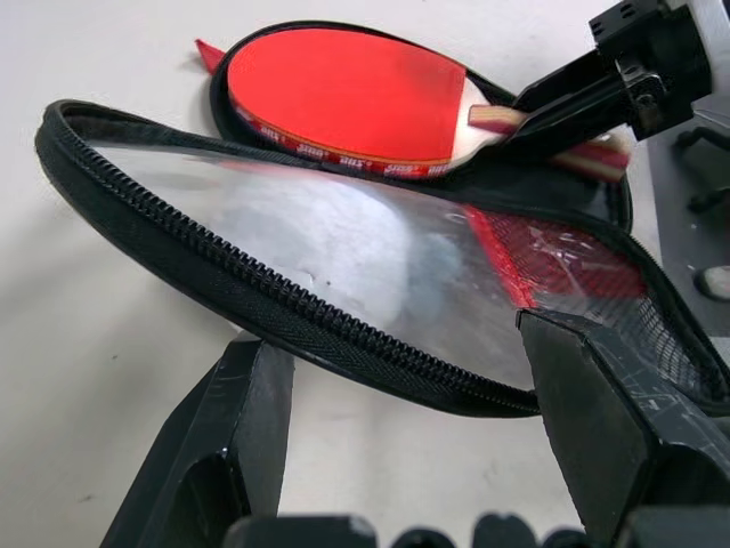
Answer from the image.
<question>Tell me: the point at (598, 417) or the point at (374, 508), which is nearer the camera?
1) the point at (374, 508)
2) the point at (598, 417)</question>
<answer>2)</answer>
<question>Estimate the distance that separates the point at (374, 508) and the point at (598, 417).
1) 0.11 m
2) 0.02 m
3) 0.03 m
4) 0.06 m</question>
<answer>1)</answer>
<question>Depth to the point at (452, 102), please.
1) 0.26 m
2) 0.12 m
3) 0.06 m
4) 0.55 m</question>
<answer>1)</answer>
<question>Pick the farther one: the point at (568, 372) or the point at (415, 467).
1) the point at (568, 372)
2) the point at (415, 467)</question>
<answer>2)</answer>
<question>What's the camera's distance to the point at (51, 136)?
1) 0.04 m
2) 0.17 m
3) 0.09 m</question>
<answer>3)</answer>
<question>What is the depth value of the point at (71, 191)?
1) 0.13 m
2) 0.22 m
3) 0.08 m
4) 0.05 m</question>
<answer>3)</answer>
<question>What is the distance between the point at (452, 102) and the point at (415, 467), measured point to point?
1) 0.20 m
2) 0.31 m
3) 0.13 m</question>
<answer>1)</answer>
